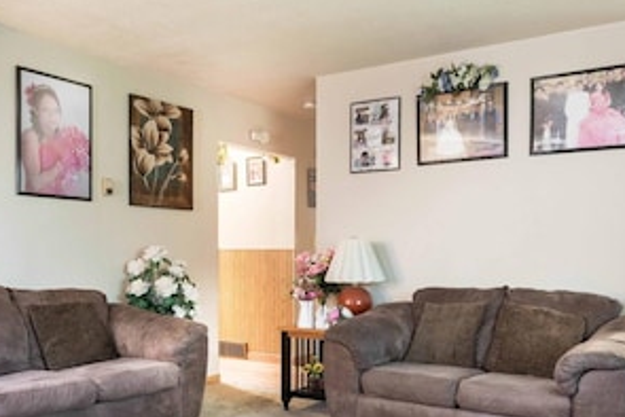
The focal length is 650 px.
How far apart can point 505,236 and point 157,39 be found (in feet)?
8.65

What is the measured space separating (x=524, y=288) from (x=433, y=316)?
2.03 ft

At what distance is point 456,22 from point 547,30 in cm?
63

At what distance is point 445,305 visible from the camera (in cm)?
411

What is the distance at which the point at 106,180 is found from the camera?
4833 millimetres

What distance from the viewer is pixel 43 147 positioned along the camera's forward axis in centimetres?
444

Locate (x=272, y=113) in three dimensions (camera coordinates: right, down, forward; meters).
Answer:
(-0.37, -0.89, 6.40)

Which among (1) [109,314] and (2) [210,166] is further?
(2) [210,166]

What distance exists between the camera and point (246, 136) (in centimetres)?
605

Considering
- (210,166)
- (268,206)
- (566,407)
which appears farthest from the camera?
(268,206)

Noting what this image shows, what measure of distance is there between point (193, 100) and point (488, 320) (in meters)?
3.05

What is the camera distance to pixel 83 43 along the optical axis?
14.9 feet

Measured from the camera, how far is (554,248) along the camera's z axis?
4133 mm

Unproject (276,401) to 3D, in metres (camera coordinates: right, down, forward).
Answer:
(-0.27, 1.48, 4.85)

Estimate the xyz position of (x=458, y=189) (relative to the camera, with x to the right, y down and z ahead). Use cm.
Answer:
(104, -12, 456)

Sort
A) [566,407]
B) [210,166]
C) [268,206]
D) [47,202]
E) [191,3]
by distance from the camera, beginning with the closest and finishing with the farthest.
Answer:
[566,407], [191,3], [47,202], [210,166], [268,206]

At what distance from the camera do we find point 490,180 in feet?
14.5

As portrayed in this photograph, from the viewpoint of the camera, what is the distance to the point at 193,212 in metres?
5.47

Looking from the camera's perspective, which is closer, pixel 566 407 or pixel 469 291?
pixel 566 407

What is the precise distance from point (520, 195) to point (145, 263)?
2708mm

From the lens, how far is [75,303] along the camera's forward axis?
417 centimetres

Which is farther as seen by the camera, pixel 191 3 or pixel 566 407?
pixel 191 3

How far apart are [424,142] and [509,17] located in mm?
1091
